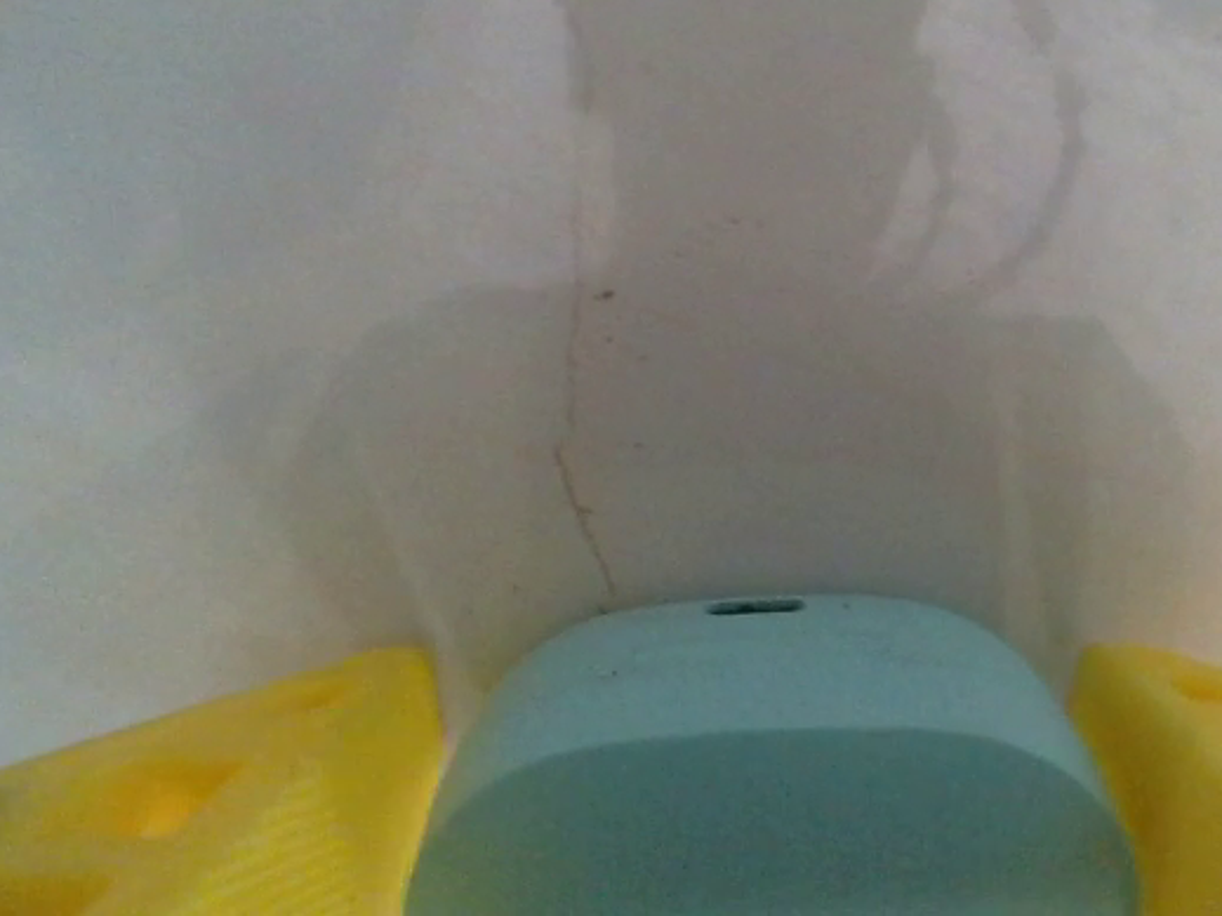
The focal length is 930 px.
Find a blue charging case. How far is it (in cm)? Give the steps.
Position in the image: (825, 752)
Edges: (455, 755), (1088, 755)
Size in pixels = 1088 - 455 = 633 px
Real size ≈ 4.9 cm
Distance from the camera = focal length × real size / size in pixels = 930 × 4.9 / 633 = 7.2 cm
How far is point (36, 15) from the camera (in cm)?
7.5
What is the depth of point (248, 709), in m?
0.07
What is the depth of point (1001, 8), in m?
0.07
